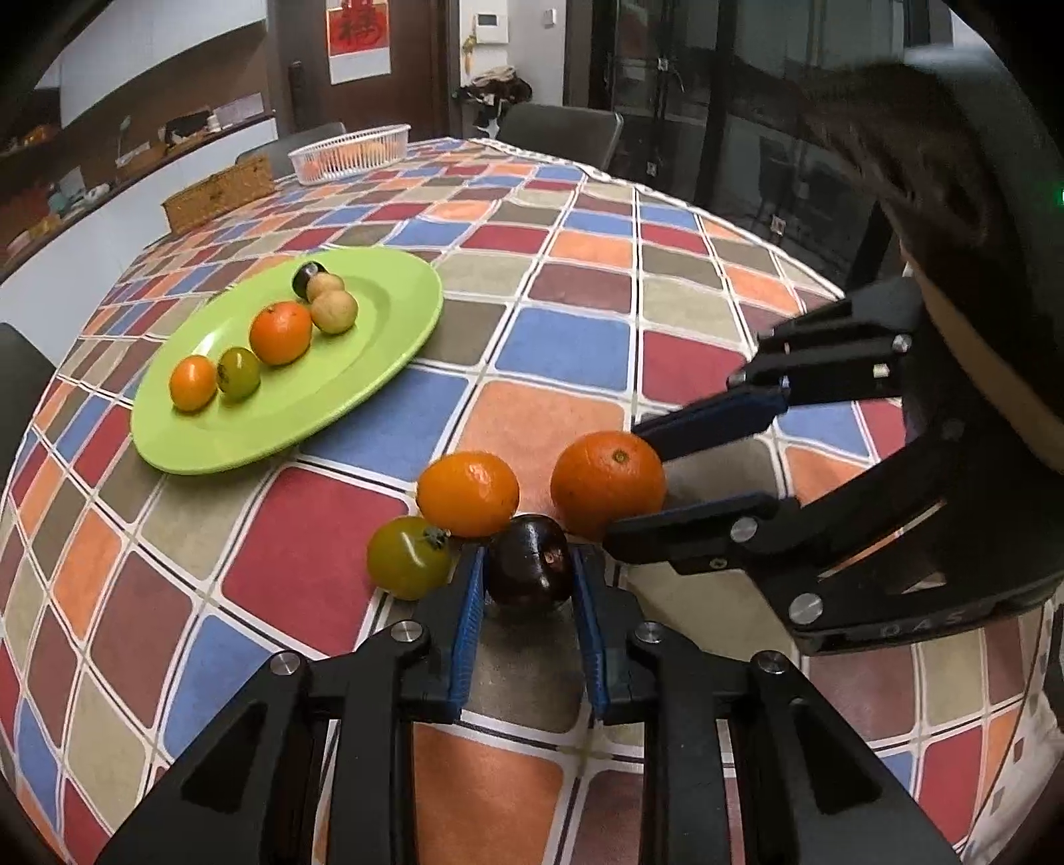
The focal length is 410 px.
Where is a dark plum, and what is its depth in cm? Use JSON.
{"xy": [529, 563], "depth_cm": 11.1}
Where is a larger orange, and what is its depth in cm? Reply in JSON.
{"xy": [607, 483], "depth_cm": 12.4}
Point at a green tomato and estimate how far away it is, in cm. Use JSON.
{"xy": [406, 557], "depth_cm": 11.7}
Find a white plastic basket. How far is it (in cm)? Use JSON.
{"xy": [350, 154], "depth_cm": 57.5}
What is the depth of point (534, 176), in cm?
49.6
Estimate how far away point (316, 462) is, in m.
0.17
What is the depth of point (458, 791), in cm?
9.0
